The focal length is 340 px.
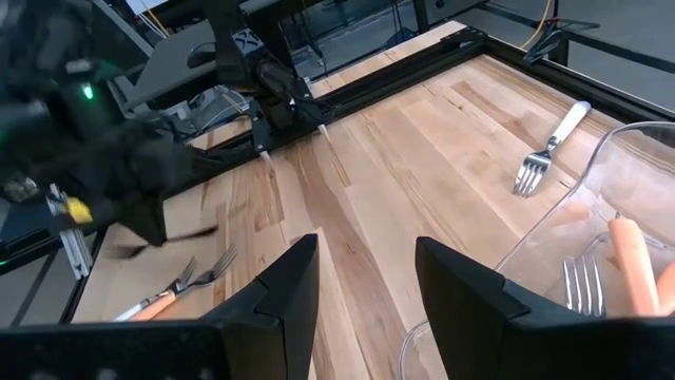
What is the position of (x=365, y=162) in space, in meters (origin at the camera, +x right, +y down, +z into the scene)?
(0.030, -0.039, 0.486)

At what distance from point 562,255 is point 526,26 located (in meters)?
2.60

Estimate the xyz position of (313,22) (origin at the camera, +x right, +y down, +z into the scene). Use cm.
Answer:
(-30.6, -168.7, 344.1)

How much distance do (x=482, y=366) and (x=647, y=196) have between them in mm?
352

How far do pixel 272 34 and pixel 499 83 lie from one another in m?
0.58

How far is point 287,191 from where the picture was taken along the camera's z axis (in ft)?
1.63

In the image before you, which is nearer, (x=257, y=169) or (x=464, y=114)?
(x=464, y=114)

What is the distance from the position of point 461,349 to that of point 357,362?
24.6 cm

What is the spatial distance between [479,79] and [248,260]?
437 mm

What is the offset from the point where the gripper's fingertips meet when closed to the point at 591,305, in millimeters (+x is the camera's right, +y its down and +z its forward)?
(177, 70, 148)

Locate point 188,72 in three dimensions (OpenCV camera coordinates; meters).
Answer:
(-0.410, -0.308, 0.892)

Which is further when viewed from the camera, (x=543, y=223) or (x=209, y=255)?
(x=209, y=255)

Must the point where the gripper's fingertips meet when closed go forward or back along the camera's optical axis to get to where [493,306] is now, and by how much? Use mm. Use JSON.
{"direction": "back", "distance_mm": 46}

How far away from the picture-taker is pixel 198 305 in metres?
0.40

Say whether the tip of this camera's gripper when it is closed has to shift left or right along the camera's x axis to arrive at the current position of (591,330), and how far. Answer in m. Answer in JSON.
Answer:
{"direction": "right", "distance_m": 0.021}

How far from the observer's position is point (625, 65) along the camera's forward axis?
1745 millimetres

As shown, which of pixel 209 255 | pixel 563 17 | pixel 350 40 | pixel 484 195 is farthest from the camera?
pixel 350 40

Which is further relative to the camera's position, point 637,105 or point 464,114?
point 464,114

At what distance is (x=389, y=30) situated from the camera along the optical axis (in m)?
3.08

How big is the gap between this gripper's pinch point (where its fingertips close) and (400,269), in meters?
0.25

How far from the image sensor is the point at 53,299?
496 millimetres

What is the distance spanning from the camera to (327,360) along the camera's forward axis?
30.3cm

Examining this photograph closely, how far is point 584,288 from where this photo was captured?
0.881 ft

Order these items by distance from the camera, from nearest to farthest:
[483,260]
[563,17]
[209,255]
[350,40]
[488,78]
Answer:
1. [483,260]
2. [209,255]
3. [488,78]
4. [563,17]
5. [350,40]

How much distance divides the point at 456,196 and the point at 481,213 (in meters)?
0.04

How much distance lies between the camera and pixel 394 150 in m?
0.48

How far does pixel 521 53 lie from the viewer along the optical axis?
0.52 metres
